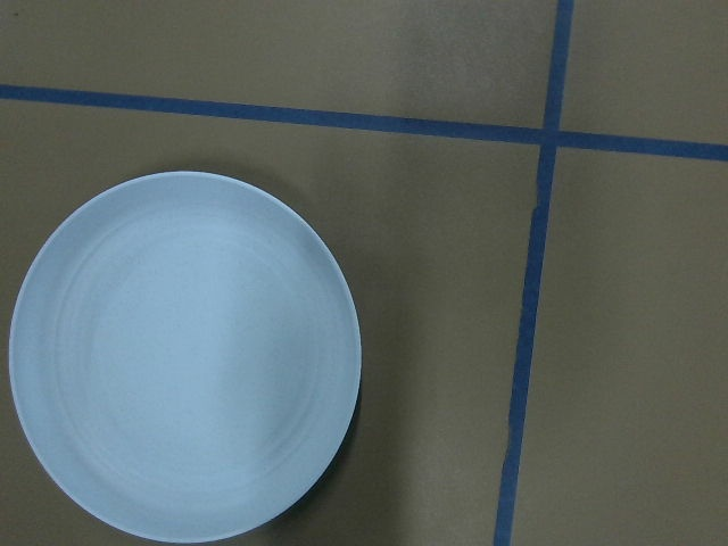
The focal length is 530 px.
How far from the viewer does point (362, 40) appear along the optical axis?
0.347 m

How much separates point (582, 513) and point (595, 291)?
0.136m

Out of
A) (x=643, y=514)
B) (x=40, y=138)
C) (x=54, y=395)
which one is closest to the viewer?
(x=643, y=514)

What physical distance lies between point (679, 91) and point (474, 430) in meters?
0.246

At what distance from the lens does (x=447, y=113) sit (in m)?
0.339

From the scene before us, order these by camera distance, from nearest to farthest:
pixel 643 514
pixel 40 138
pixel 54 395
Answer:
1. pixel 643 514
2. pixel 54 395
3. pixel 40 138

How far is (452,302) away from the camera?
0.335 metres

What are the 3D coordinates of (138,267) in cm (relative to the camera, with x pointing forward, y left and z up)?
(34.7, 15.0, 0.2)

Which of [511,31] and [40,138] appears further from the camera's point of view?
[40,138]

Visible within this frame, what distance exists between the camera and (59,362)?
13.52 inches

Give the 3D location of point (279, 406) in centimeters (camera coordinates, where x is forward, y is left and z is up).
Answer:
(33.7, 5.5, -8.7)

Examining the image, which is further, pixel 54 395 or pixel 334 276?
pixel 54 395

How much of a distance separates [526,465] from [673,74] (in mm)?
260

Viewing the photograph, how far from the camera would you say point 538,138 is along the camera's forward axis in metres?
0.332

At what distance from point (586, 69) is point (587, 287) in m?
0.137

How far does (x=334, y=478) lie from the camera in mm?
341

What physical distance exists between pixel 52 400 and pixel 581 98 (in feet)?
1.279

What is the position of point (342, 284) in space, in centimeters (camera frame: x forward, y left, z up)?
(31.6, 1.4, -0.8)

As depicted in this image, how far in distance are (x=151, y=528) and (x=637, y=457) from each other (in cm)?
29.9

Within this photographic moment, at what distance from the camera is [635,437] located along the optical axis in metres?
0.321

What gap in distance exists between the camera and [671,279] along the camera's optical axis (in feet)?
1.055

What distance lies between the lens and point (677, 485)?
1.040 feet
